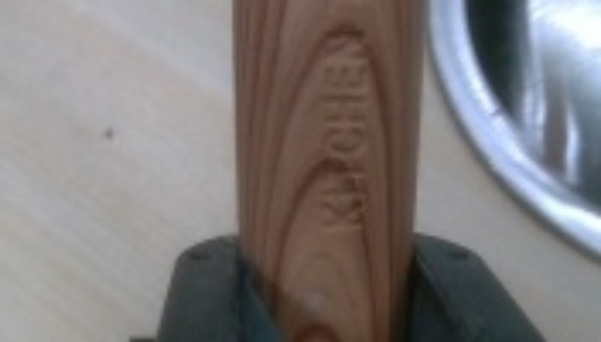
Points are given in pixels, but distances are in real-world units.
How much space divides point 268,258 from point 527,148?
106mm

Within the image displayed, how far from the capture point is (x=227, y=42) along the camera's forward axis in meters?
0.193

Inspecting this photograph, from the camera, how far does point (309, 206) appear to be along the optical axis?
9.2 centimetres

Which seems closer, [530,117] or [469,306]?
[469,306]

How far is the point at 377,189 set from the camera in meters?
0.092

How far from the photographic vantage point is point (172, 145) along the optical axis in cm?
18.2

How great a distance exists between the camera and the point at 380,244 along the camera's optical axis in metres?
0.093

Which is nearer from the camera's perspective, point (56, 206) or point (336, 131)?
point (336, 131)

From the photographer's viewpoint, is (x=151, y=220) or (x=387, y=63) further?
(x=151, y=220)

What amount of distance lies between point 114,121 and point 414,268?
10.9 centimetres

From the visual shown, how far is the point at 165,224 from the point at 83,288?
0.080 feet

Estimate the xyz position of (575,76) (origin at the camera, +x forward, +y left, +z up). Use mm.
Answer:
(188, -67, 22)

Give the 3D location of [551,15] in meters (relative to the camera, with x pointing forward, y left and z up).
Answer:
(0.194, -0.062, 0.038)

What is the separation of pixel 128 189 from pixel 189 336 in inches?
4.13

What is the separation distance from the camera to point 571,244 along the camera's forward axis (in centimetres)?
17.5

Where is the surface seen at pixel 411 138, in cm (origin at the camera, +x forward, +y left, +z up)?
(9.5, -1.4, 0.4)

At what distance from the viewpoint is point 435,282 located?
91 millimetres

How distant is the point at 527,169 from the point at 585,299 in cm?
3.3

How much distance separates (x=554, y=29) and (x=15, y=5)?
13.9 centimetres

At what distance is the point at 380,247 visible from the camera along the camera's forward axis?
93 mm

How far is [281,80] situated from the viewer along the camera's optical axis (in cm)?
9.1
